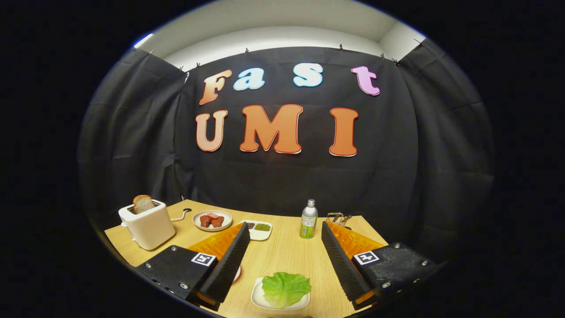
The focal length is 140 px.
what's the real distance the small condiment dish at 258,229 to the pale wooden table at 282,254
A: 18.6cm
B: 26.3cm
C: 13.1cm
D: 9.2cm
A
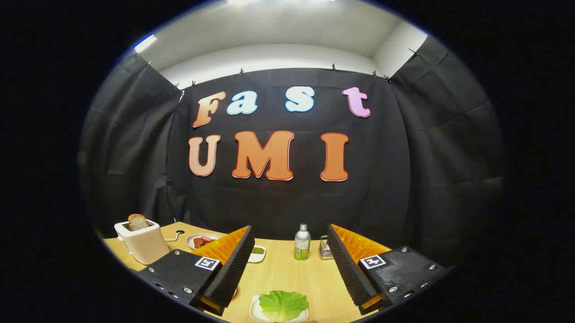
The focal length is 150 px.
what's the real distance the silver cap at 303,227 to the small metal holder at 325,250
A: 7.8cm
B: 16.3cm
B
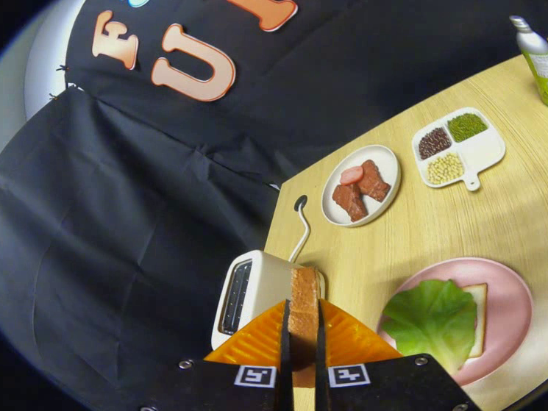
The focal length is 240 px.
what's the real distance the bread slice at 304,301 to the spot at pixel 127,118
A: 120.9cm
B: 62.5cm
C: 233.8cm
A
